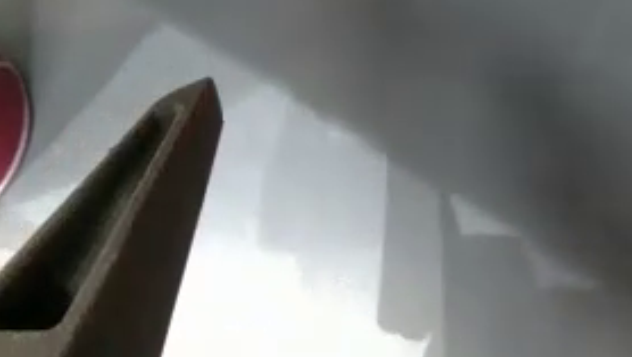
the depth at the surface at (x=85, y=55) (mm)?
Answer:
roughly 261 millimetres
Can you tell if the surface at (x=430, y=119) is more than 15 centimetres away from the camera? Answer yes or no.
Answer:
yes
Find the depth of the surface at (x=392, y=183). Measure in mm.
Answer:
roughly 226 millimetres
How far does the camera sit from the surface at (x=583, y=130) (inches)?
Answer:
roughly 8.5 inches
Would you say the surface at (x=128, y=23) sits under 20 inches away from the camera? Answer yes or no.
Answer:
yes
